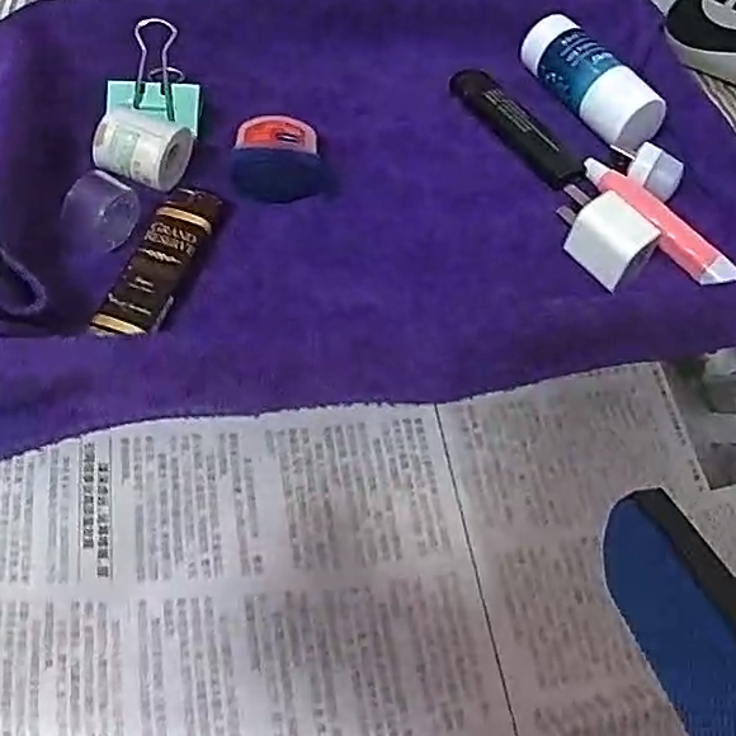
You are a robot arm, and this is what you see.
1. Cropping away the lower part of the picture bit by bit, which of the teal binder clip or the brown bar is the last to remain?
The teal binder clip.
2. Turn the image a quarter turn counterclockwise. Which of the teal binder clip or the brown bar would then be further left?
The teal binder clip.
